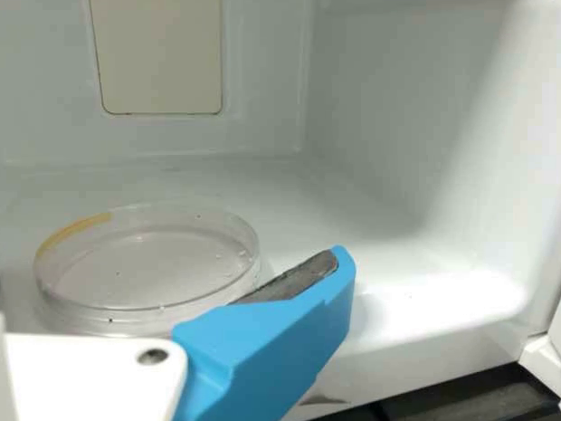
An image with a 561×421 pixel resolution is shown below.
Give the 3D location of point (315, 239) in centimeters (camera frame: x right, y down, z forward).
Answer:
(2.1, 1.7, 24.5)

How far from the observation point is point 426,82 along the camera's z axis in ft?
0.79

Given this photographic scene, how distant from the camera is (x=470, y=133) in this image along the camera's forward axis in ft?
0.70

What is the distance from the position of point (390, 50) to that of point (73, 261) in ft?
0.75

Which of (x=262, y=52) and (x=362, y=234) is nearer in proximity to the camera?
(x=362, y=234)

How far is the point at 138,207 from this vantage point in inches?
9.05

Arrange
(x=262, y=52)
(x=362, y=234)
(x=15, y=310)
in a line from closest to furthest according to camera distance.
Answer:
1. (x=15, y=310)
2. (x=362, y=234)
3. (x=262, y=52)

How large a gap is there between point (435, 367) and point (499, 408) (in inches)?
1.54

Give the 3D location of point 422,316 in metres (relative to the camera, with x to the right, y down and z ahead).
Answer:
(0.063, 0.047, 0.182)

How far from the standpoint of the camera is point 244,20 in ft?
1.11

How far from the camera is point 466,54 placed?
0.21 meters

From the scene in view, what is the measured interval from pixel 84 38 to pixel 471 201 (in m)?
0.30

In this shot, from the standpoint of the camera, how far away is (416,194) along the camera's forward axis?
0.848 feet

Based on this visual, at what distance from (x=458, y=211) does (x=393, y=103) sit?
0.09 metres

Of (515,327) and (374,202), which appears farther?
(374,202)

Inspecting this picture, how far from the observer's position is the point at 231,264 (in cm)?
20.0

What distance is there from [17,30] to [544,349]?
38.9 cm

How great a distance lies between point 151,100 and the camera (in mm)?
346

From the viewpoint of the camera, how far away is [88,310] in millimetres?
154

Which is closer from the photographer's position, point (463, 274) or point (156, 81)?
point (463, 274)

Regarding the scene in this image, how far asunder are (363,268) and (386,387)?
0.06 metres

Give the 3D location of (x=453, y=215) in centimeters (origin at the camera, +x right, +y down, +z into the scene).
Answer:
(9.7, 0.3, 23.0)

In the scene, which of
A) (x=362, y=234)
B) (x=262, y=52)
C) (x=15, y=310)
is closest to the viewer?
(x=15, y=310)
